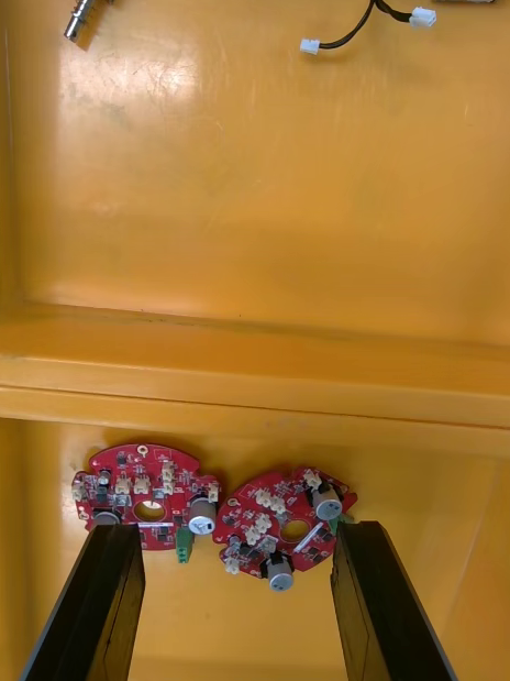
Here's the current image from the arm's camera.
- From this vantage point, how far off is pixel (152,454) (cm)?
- 25.0 cm
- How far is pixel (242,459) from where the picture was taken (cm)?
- 26.9 cm
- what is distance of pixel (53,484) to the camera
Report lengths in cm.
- 27.1 cm
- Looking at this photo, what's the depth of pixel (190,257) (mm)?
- 231 mm
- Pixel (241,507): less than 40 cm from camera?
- yes
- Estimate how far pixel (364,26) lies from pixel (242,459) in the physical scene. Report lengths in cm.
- 23.9 cm
